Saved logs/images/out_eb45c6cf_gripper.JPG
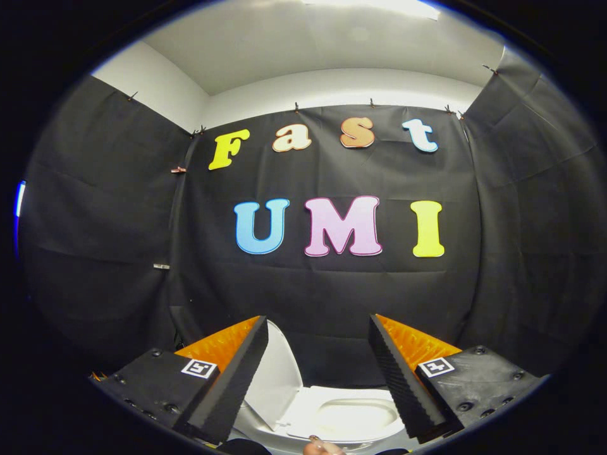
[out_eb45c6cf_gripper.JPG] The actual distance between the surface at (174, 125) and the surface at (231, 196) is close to 36.6 inches.
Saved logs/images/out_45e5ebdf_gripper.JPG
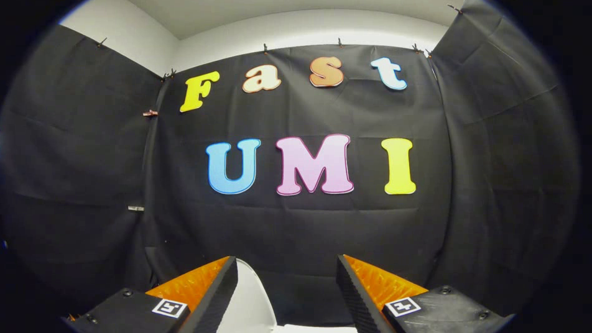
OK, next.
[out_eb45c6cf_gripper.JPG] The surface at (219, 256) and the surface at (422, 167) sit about 50.6 inches from each other.
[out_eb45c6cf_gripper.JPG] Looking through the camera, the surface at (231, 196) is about 45.5 inches away.
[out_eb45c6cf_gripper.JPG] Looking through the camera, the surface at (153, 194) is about 41.5 inches away.
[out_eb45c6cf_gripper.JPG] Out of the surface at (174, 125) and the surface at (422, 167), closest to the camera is the surface at (422, 167).
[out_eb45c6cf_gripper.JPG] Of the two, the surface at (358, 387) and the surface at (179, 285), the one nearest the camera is the surface at (358, 387).
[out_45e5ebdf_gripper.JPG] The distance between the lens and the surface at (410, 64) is 43.8 inches.
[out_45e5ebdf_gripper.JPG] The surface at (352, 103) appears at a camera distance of 42.4 inches.
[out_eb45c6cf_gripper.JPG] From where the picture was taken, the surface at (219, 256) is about 42.5 inches away.
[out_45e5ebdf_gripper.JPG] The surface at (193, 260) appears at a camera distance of 38.3 inches.
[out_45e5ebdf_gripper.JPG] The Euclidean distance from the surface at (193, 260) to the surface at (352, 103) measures 55.2 inches.
